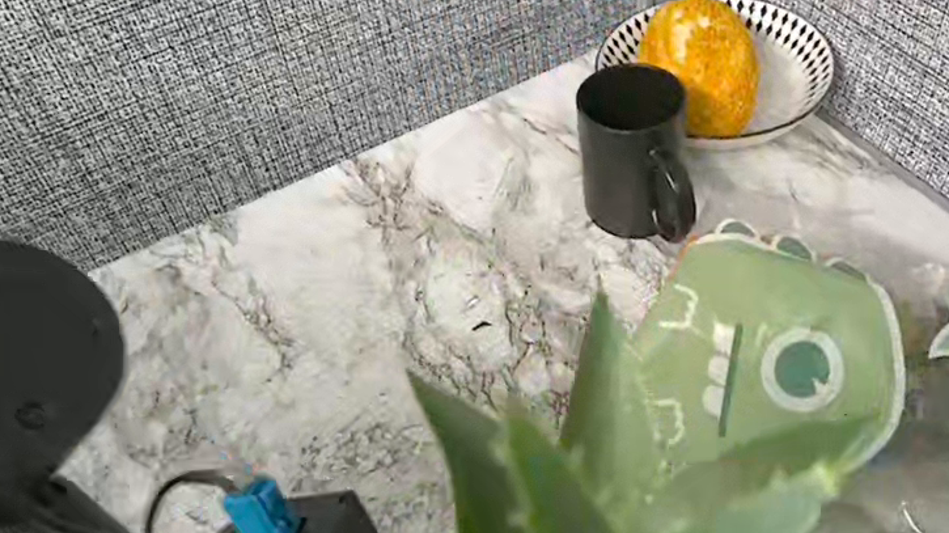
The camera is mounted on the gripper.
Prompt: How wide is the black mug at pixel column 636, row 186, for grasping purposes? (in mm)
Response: 73

